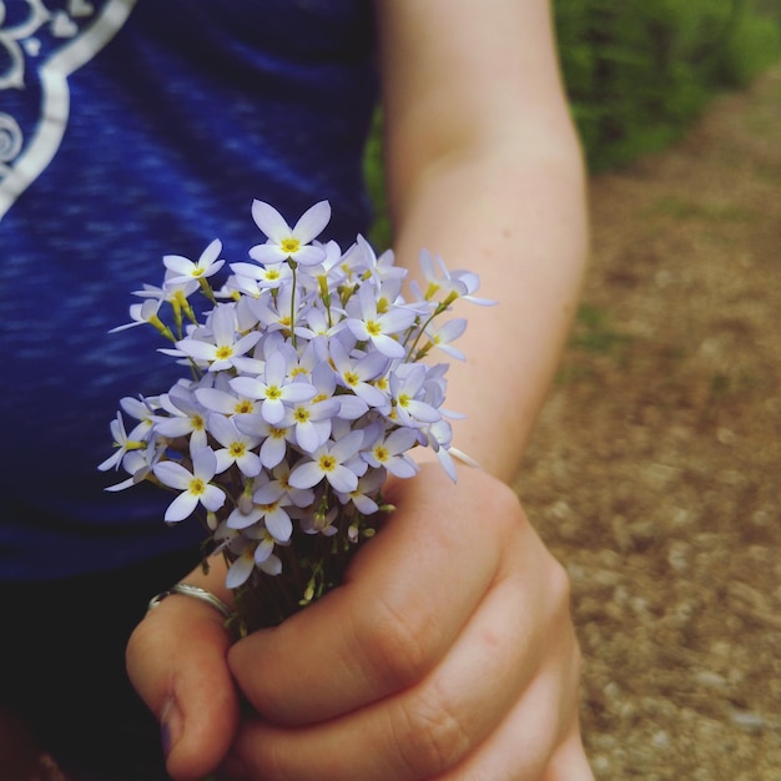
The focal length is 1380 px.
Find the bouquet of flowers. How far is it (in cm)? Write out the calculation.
Pixel: (290, 403)
Edge pixels: (237, 628), (357, 238)
Span in pixels = √((357 − 237)² + (628 − 238)²) = 408 px
Actual span ≈ 7.9 cm
Depth = focal length × actual span / span in pixels = 1380 × 7.9 / 408 = 26.7 cm
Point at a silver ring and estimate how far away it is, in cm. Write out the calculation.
Pixel: (195, 594)
Edge pixels: (152, 596), (232, 611)
Span in pixels = √((232 − 152)² + (611 − 596)²) = 81 px
Actual span ≈ 1.9 cm
Depth = focal length × actual span / span in pixels = 1380 × 1.9 / 81 = 32.4 cm
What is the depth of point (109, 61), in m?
0.353
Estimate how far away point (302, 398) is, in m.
0.253
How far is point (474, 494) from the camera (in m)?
0.309
